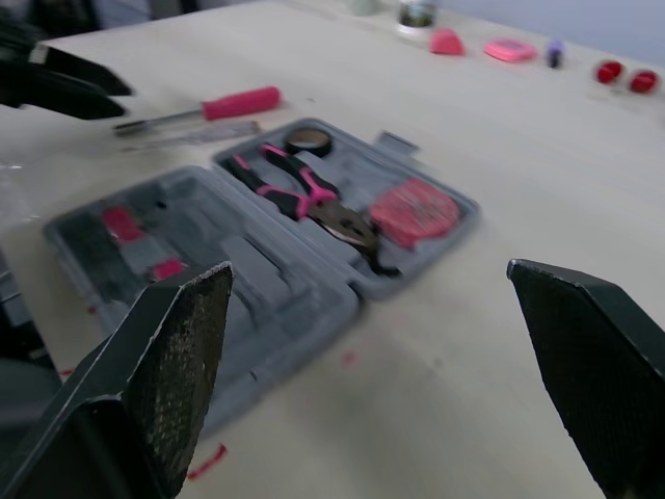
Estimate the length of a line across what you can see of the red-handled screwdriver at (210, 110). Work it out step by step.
Actual size ~ 17.0 cm
Edges: (115, 132), (280, 95)
Size in pixels = sqrt((280 - 115)**2 + (132 - 95)**2) = 169 px
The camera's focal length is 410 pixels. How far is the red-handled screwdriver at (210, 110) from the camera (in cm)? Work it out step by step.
Depth = focal length * actual size / size in pixels = 410 * 17.0 / 169 = 41.2 cm
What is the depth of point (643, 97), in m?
0.476
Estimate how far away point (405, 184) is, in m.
0.311
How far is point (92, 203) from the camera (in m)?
0.289
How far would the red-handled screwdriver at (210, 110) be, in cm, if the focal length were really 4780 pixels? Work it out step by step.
Depth = focal length * actual size / size in pixels = 4780 * 17.0 / 169 = 480.8 cm
